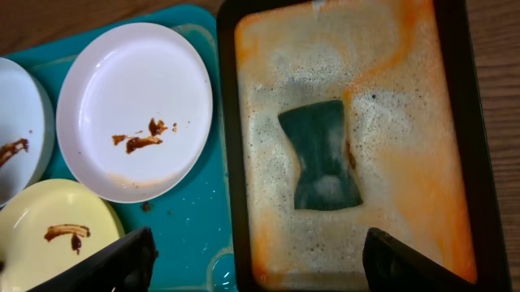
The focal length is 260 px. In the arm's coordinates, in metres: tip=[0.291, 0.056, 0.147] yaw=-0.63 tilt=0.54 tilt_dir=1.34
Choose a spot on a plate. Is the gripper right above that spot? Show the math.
Plate: pixel (136, 88)
Going straight down, the gripper lands at: (293, 196)
Offset right in the picture ≈ -0.176 m
Offset up in the picture ≈ 0.109 m
Picture right, in the arm's axes = (cos(yaw), sin(yaw)) = (cos(-0.63), sin(-0.63)) = (0.808, -0.589)
Picture up, in the arm's axes = (-sin(yaw), cos(yaw)) = (0.589, 0.808)
Move = offset right × picture right + offset up × picture up = -0.176 × (0.808, -0.589) + 0.109 × (0.589, 0.808) = (-0.078, 0.192) m
Goal = tip + move = (0.291, 0.056) + (-0.078, 0.192) = (0.213, 0.248) m
Length of the move = √((-0.078)² + 0.192²) = 0.207 m
Lined up (within 0.02 m)? 0.207 ≥ 0.02, so no
